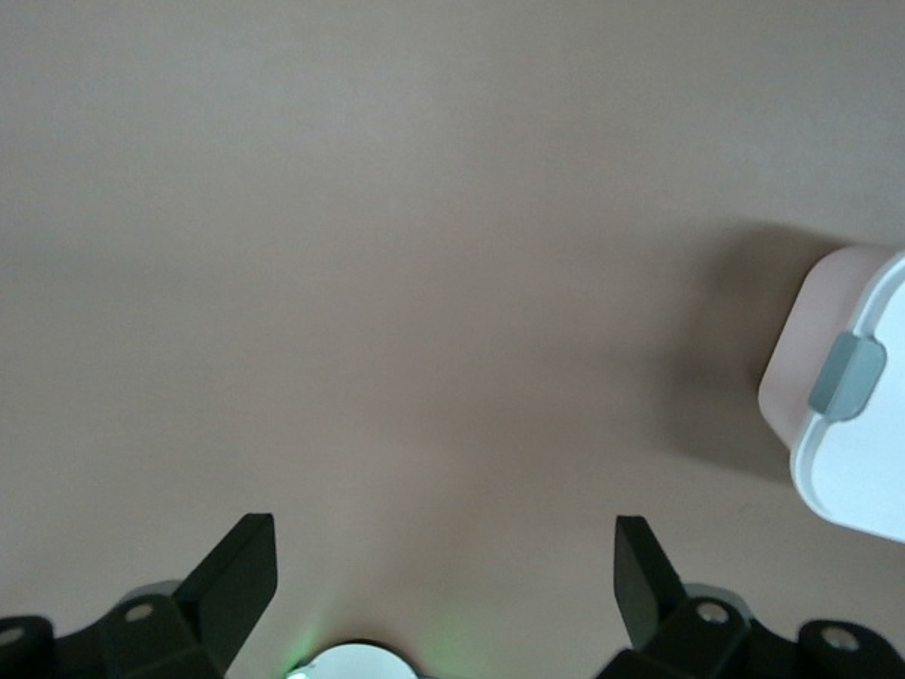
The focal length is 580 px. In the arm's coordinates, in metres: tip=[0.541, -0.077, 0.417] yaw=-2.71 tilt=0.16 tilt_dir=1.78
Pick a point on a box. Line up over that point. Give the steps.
Box: at (886, 428)
Where the gripper would land: (485, 288)
Offset right in the picture ≈ 0.312 m
Offset up in the picture ≈ -0.086 m
Picture right, in the arm's axes = (cos(yaw), sin(yaw)) = (cos(-2.71), sin(-2.71)) = (-0.908, -0.418)
Picture up, in the arm's axes = (-sin(yaw), cos(yaw)) = (0.418, -0.908)
Move = offset right × picture right + offset up × picture up = 0.312 × (-0.908, -0.418) + (-0.086) × (0.418, -0.908) = (-0.319, -0.052) m
New position = tip + move = (0.541, -0.077) + (-0.319, -0.052) = (0.222, -0.129) m
Distance to move = √((-0.319)² + (-0.052)²) = 0.323 m
Lined up before the move (within 0.02 m)? 0.323 ≥ 0.02, so no
